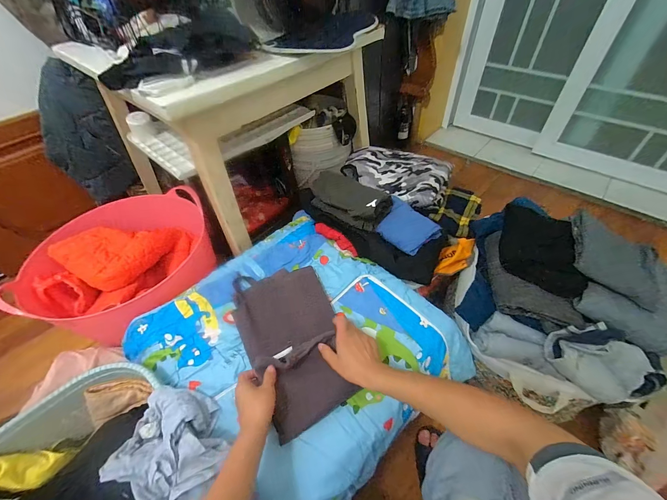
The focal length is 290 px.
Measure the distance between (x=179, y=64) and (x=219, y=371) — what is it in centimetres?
62.8

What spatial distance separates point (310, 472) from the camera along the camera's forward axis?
457 mm

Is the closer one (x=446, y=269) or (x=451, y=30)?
(x=446, y=269)

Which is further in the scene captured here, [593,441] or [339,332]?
[593,441]

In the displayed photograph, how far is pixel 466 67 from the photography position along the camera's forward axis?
4.959 ft

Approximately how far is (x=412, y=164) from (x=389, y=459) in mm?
802

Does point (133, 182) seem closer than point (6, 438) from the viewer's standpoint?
No

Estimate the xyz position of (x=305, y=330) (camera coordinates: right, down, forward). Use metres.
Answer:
(-0.060, 0.172, 0.614)

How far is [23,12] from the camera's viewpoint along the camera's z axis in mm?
821

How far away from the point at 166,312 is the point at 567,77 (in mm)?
1736

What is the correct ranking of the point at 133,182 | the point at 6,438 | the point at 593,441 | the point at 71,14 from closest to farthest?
1. the point at 6,438
2. the point at 593,441
3. the point at 71,14
4. the point at 133,182

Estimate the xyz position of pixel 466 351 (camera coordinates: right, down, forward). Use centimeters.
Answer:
(29.5, 22.5, 64.0)

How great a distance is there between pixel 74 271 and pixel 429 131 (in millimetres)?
1779

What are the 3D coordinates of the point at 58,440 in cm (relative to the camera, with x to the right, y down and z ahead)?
(-51.7, 35.9, 54.2)

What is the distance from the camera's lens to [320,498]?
0.443 metres

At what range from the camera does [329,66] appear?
0.866 m

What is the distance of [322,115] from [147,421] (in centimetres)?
93.0

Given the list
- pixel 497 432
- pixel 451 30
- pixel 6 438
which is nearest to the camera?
pixel 497 432

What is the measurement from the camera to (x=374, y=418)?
20.01 inches

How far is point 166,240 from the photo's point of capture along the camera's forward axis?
2.854ft

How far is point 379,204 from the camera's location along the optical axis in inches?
29.39

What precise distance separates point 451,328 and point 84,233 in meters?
0.985

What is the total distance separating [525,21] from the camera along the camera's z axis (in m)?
1.286
